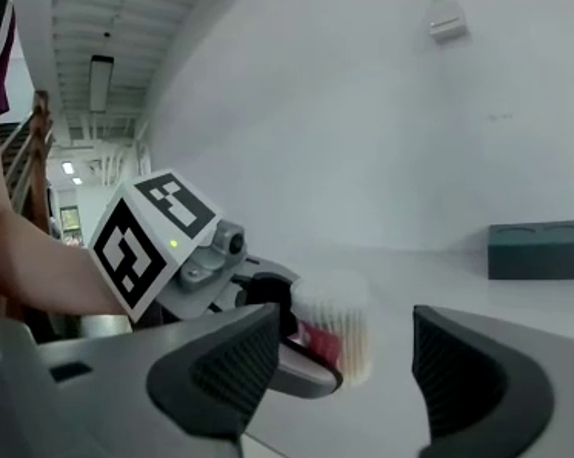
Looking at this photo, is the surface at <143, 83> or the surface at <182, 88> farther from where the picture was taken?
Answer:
The surface at <143, 83>
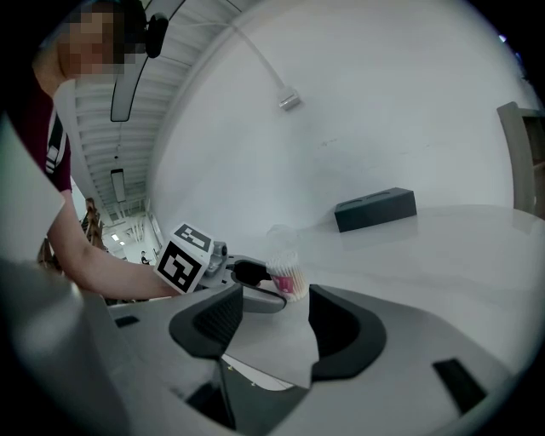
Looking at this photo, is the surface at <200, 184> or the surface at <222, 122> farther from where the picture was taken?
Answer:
The surface at <200, 184>
